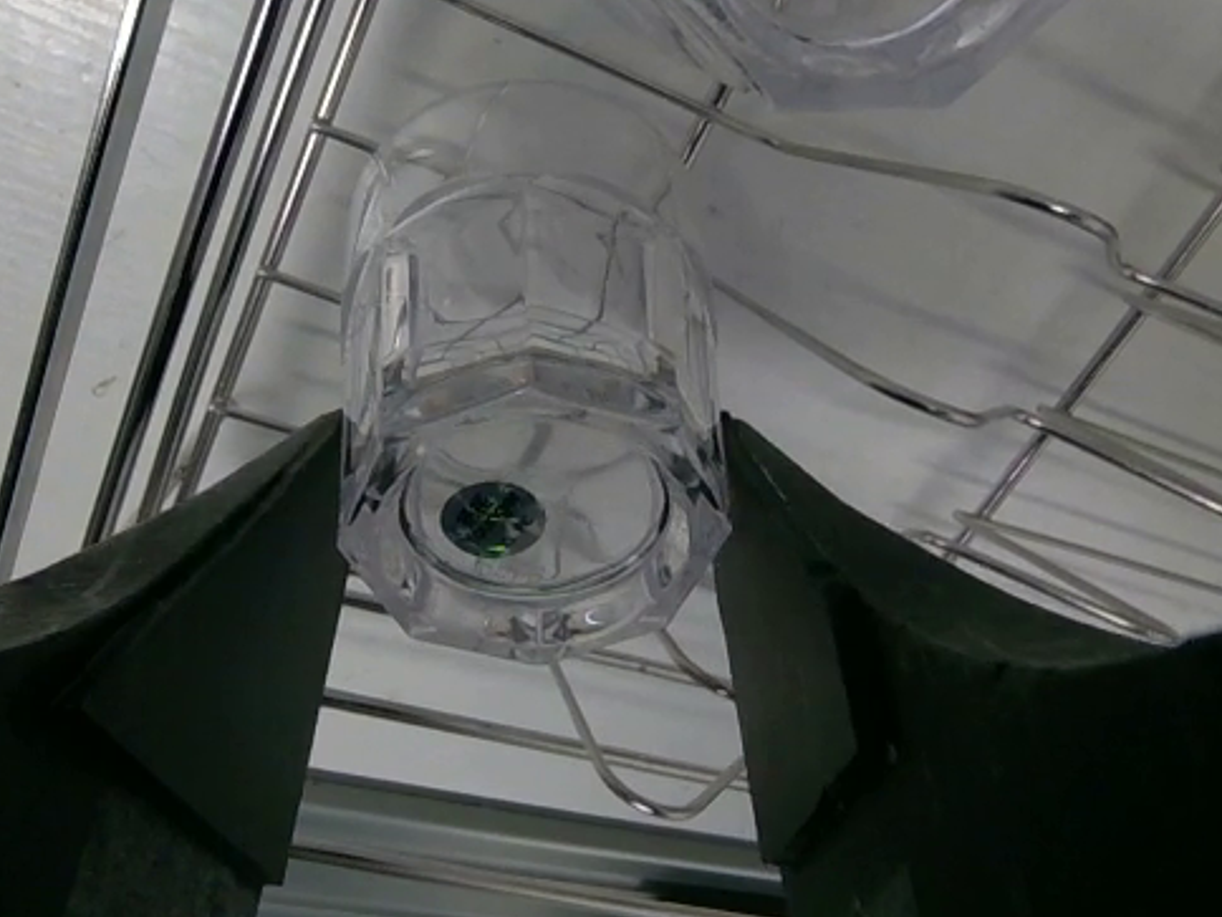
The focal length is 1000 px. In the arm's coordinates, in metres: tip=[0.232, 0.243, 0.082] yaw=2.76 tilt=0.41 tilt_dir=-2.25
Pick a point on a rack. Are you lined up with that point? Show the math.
Rack: at (278, 130)
Going straight down, the gripper lands at: (530, 438)
Gap right in the picture ≈ -0.043 m
Gap up in the picture ≈ 0.028 m
Picture right, in the arm's axes = (cos(yaw), sin(yaw)) = (cos(2.76), sin(2.76)) = (-0.928, 0.372)
Picture up, in the arm's axes = (-sin(yaw), cos(yaw)) = (-0.372, -0.928)
Move = gap right × picture right + gap up × picture up = -0.043 × (-0.928, 0.372) + 0.028 × (-0.372, -0.928) = (0.029, -0.042) m
New position = tip + move = (0.232, 0.243) + (0.029, -0.042) = (0.261, 0.201) m
Distance to move = √(0.029² + (-0.042)²) = 0.051 m
Lined up (within 0.02 m)? 0.051 ≥ 0.02, so no
